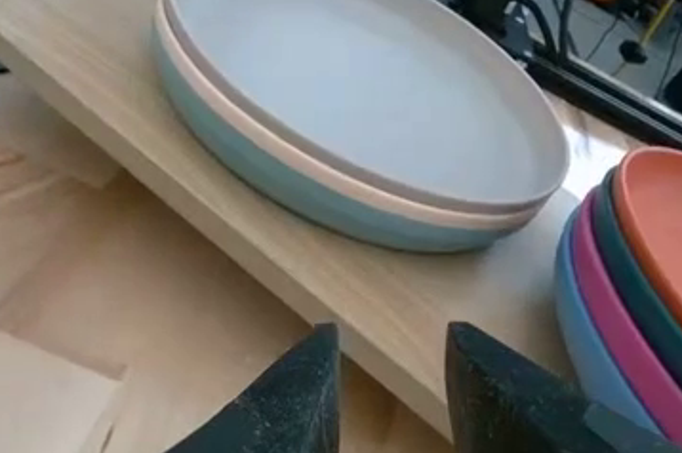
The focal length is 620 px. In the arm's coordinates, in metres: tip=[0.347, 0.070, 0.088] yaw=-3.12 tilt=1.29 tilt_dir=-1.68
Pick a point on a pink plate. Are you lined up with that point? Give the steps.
Pink plate: at (677, 415)
Spot straight below the gripper: below the picture
Error right in the picture ≈ 0.091 m
Error up in the picture ≈ 0.023 m
Picture right, in the arm's axes = (cos(yaw), sin(yaw)) = (cos(-3.12), sin(-3.12)) = (-1.000, -0.022)
Picture up, in the arm's axes = (-sin(yaw), cos(yaw)) = (0.022, -1.000)
Move = error right × picture right + error up × picture up = 0.091 × (-1.000, -0.022) + 0.023 × (0.022, -1.000) = (-0.090, -0.025) m
New position = tip + move = (0.347, 0.070) + (-0.090, -0.025) = (0.257, 0.045) m
Distance to move = √((-0.090)² + (-0.025)²) = 0.093 m
Lined up (within 0.02 m)? 0.093 ≥ 0.02, so no
